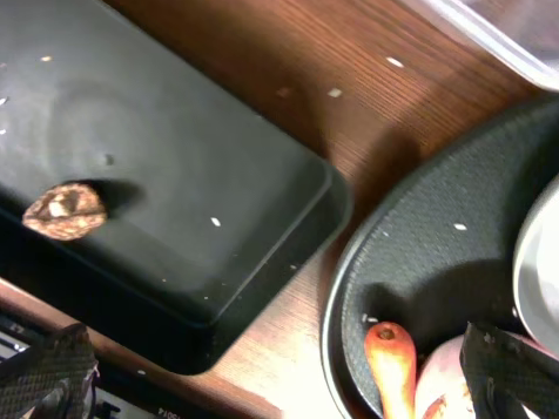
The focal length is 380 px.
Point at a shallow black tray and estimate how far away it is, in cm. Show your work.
Location: (53, 101)
Endpoints: (23, 289), (161, 47)
Apparent size = sqrt((161 - 23)^2 + (289 - 47)^2) = 279 px
Actual size ≈ 17.5 cm
Distance = focal length * actual size / apparent size = 380 * 17.5 / 279 = 23.8 cm
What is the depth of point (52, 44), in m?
0.216
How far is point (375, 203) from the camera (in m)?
0.243
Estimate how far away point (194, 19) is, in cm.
20.7
